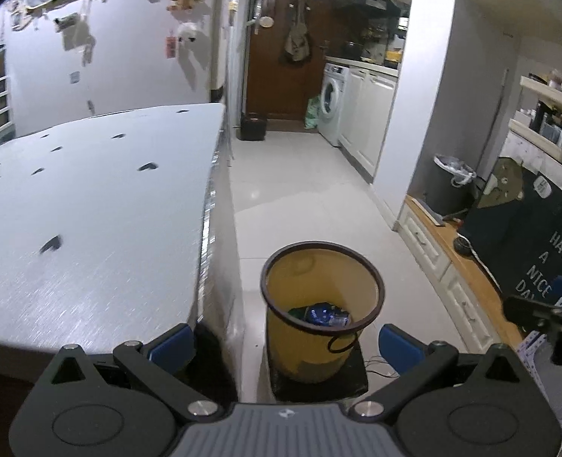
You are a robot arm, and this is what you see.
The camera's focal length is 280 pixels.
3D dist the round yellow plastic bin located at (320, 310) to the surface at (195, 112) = 0.562 m
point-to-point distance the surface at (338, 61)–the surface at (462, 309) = 2.464 m
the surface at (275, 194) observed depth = 1.824 m
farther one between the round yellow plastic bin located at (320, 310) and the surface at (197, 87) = the surface at (197, 87)
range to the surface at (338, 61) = 2.416 m
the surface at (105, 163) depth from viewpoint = 0.363 m
